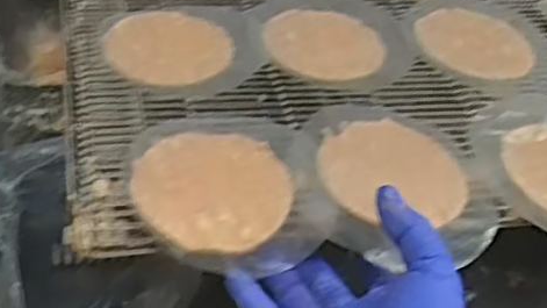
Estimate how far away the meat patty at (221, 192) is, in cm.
40.3
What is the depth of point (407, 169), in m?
0.424
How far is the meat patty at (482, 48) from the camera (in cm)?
54.2
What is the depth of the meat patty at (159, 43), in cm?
50.5
